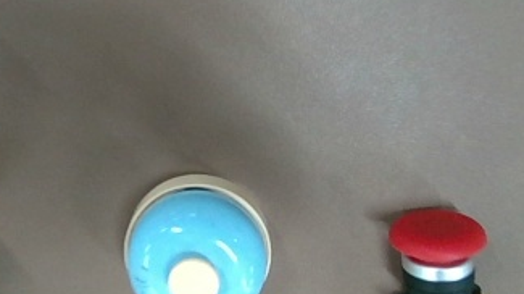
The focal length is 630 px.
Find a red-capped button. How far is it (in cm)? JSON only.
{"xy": [439, 236], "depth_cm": 25.0}
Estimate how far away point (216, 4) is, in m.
0.261
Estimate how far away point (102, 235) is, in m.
0.281
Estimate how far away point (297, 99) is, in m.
0.267
